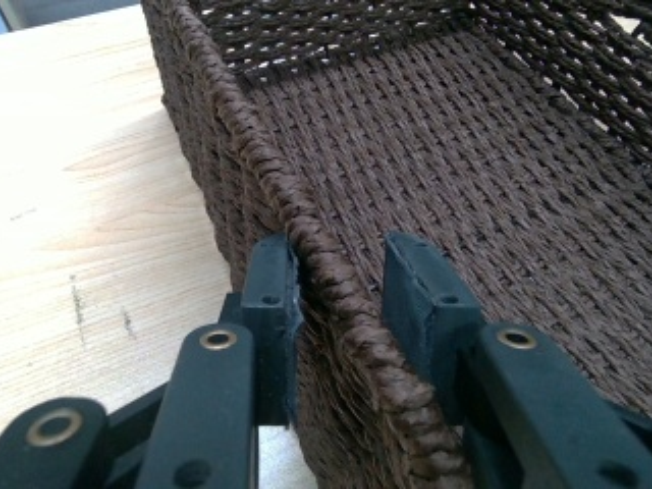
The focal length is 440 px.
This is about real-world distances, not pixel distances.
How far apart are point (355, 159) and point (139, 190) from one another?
0.417 feet

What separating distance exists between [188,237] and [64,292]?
6.6 centimetres

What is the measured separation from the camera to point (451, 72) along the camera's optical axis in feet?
1.023

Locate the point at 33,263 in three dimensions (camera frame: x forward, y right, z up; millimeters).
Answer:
(213, -149, -10)

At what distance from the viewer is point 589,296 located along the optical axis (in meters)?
0.222

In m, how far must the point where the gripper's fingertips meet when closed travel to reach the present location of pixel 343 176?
0.150

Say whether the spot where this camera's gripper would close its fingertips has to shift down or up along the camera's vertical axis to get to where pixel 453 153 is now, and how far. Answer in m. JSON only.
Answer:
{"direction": "up", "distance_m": 0.061}

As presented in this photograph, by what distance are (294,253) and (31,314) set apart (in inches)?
6.69

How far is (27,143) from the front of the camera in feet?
0.859

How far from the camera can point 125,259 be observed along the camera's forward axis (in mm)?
219

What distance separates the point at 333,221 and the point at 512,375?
0.175 meters

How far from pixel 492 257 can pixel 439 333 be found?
0.539ft

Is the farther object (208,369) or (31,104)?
(31,104)

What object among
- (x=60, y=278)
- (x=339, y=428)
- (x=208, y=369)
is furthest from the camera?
(x=60, y=278)

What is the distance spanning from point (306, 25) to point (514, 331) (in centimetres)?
26.8

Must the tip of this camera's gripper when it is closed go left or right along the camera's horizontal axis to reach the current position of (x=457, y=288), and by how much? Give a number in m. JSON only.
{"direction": "right", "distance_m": 0.022}

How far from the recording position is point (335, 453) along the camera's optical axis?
11.7 cm

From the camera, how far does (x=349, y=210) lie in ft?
0.788

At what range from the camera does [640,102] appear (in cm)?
26.7

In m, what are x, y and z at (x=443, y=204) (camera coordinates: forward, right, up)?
(0.248, 0.064, 0.022)

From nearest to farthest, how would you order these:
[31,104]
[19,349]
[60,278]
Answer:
[19,349]
[60,278]
[31,104]

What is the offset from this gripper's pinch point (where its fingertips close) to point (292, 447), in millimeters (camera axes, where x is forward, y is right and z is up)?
(63, -15, -75)

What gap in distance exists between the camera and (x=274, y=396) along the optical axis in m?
0.078

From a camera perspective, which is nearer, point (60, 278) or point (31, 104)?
point (60, 278)

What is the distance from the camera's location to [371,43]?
31.8 cm

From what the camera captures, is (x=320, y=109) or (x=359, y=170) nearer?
(x=359, y=170)

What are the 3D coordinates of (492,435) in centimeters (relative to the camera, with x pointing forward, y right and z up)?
(6.8, 2.5, -2.9)
